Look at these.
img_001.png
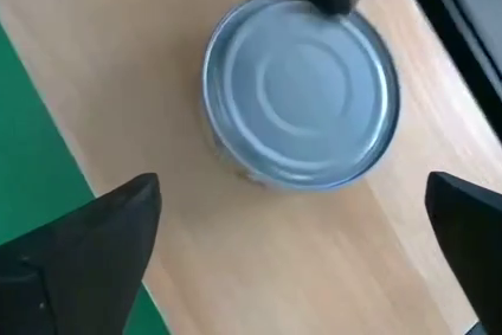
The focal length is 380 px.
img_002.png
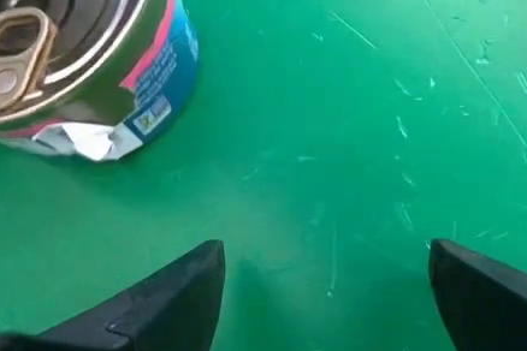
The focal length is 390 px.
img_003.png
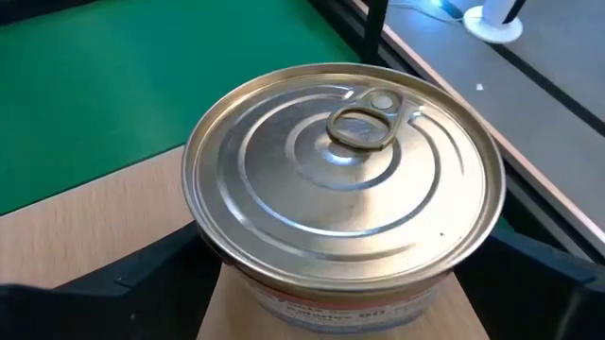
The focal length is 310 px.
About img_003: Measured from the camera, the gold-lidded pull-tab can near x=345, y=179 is 8.3 cm away.
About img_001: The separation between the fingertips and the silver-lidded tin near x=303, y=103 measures 3.2 cm.
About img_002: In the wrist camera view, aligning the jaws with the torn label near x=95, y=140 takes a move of 7.1 cm left and 2.7 cm up.
